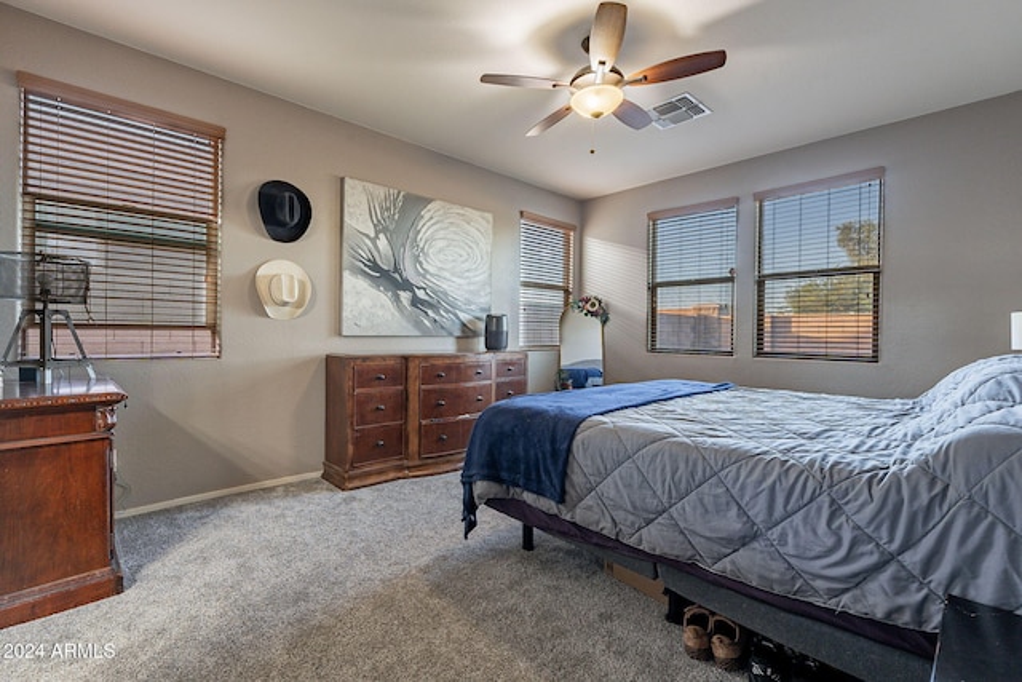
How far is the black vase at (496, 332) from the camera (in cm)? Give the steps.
Endpoints: (496, 313), (496, 351)
Real size: about 35.3 cm
Size in the image = 351 - 313 = 38 px
Focal length: about 470 px
Distance from the camera = focal length * real size / size in the image = 470 * 35.3 / 38 = 436.6 cm
